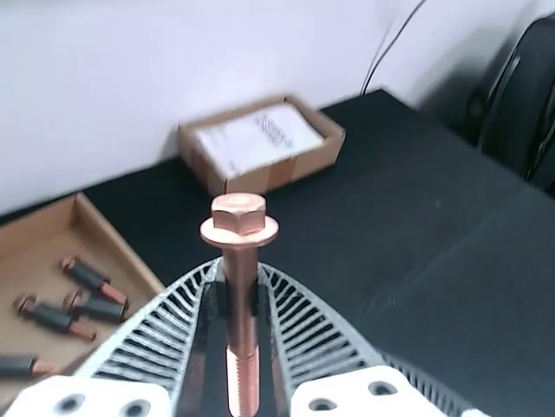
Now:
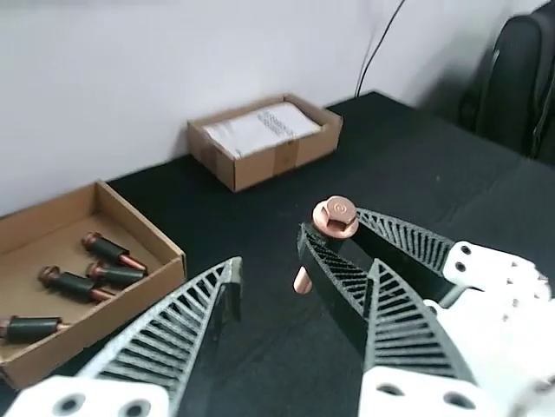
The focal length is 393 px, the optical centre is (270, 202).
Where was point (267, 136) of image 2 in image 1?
[264, 147]
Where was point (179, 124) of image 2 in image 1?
[170, 126]
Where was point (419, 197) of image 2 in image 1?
[414, 224]
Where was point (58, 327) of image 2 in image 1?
[34, 368]
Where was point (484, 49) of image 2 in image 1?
[501, 43]
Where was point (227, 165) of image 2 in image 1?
[218, 182]
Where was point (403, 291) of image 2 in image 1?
on the gripper
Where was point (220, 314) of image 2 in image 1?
on the gripper
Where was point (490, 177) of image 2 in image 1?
[489, 203]
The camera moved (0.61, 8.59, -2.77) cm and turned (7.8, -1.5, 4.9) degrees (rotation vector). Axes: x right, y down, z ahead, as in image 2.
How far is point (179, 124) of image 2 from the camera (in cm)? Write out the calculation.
Same point in image 1: (170, 126)
Lens distortion: small
With the camera's turn undone = (170, 126) rotated by (-7.8, 1.5, -4.9) degrees = (179, 189)
Parallax in y = 189 - 124 = 65 px
Pixels from centre = 189 - 202 = -13 px
Depth = (focal length × move down - pixels from centre × move ahead) / parallax = (393 × 8.59 - (-13) × (-2.77)) / 65 = (3375.87 - 36.01) / 65 = 3339.86 / 65 = 51.4 cm
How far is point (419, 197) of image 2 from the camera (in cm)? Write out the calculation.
Same point in image 1: (414, 224)
Lens distortion: small
With the camera's turn undone = (414, 224) rotated by (-7.8, 1.5, -4.9) degrees = (432, 266)
Parallax in y = 266 - 197 = 69 px
Pixels from centre = 266 - 202 = 64 px
Depth = (focal length × move down - pixels from centre × move ahead) / parallax = (393 × 8.59 - 64 × (-2.77)) / 69 = (3375.87 - (-177.28)) / 69 = 3553.15 / 69 = 51.5 cm
